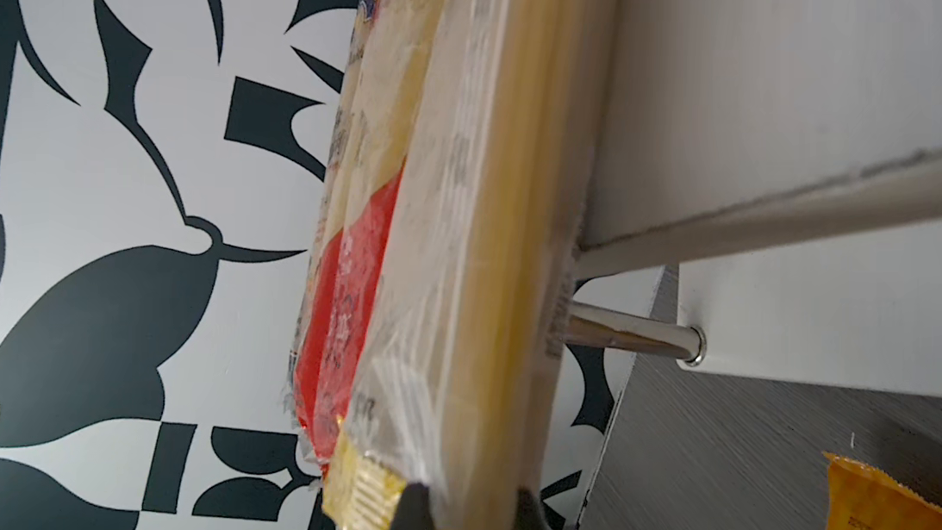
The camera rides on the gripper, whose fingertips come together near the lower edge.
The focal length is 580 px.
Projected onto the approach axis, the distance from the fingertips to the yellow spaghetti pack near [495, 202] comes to 1.4 cm.
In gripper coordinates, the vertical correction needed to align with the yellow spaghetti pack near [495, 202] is 4.7 cm up.
